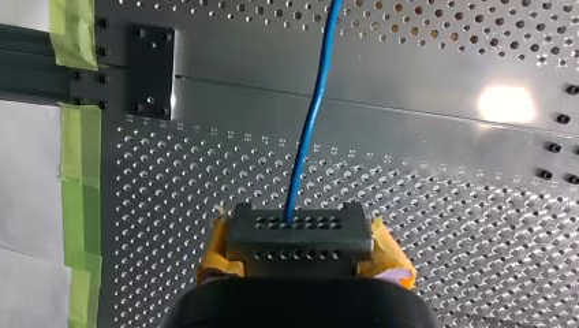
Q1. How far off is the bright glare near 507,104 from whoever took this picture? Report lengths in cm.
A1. Its depth is about 42.9cm.

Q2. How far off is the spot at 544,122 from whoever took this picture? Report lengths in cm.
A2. Its depth is about 43.0cm.

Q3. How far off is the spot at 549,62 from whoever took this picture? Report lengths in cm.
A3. Its depth is about 41.4cm.

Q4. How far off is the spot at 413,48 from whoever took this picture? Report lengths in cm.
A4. Its depth is about 42.4cm.

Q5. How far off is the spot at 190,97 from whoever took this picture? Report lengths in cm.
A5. Its depth is about 46.4cm.

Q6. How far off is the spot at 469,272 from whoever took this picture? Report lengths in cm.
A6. Its depth is about 48.4cm.

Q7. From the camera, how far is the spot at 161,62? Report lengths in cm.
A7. 45.3cm or so.

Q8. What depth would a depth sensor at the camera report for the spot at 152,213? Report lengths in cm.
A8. Depth: 51.0cm.

